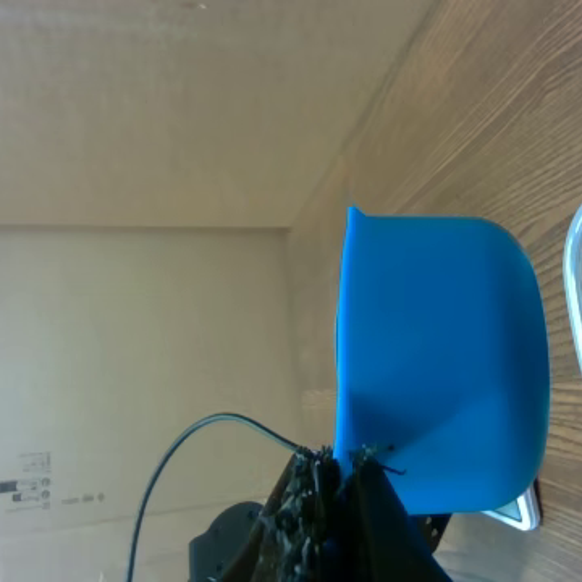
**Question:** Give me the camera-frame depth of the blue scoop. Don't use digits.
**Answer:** Ten centimetres.

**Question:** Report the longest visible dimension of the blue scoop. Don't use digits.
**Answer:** Six centimetres.

